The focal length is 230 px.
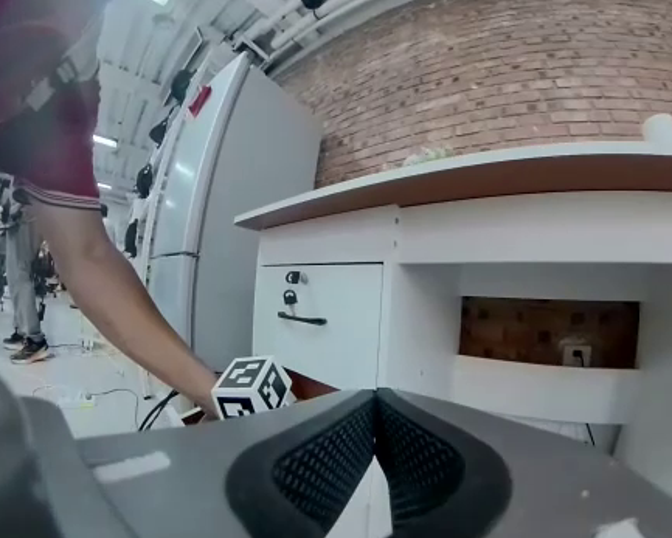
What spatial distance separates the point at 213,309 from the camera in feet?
2.55

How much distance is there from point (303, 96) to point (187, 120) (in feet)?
2.81

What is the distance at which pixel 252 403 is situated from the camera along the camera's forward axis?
23.7 centimetres

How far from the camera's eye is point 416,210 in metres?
0.29

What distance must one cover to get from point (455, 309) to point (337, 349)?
410 mm

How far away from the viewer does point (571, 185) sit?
0.522 feet

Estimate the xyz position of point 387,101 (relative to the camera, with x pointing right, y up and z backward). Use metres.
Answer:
(0.226, 0.844, -1.023)

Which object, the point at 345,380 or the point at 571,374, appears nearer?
the point at 345,380

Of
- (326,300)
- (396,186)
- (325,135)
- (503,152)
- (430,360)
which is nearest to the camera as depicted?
(503,152)

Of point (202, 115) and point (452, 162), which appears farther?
point (202, 115)

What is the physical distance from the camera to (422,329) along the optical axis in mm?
381

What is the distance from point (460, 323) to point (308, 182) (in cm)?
93.2

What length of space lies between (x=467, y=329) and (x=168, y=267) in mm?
1055

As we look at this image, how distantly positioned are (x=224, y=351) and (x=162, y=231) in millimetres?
590

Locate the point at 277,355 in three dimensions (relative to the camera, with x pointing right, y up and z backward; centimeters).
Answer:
(-11.9, -16.8, -44.5)

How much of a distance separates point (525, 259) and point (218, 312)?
0.87 meters

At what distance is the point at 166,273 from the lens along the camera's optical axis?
2.575 ft

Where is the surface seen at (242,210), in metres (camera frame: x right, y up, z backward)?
(-0.351, 0.220, -0.868)

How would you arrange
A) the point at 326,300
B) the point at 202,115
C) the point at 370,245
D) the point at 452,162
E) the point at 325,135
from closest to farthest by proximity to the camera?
the point at 452,162
the point at 370,245
the point at 326,300
the point at 202,115
the point at 325,135

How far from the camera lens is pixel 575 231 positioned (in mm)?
164

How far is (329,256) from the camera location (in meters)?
0.37

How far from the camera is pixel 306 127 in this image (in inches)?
43.30

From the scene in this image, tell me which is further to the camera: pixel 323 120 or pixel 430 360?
pixel 323 120
